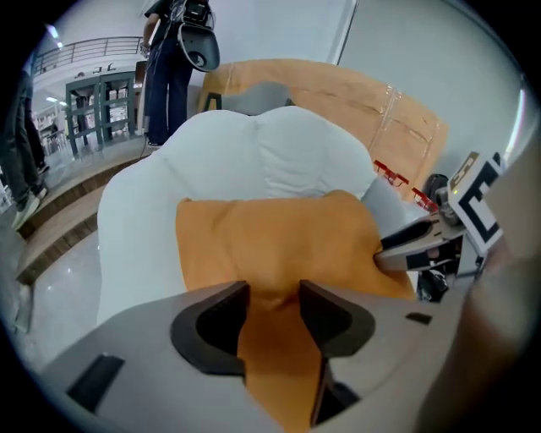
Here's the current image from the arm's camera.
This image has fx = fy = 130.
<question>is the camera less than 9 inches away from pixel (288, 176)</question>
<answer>no</answer>
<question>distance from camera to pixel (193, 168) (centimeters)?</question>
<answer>~21.7 centimeters</answer>
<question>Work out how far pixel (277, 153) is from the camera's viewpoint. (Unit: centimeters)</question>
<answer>~32.0 centimeters</answer>
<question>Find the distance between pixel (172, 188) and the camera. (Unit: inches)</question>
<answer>~7.4 inches</answer>
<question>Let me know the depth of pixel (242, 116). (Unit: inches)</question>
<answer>~10.6 inches</answer>
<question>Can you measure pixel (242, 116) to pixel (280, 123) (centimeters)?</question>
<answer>~10.5 centimeters</answer>
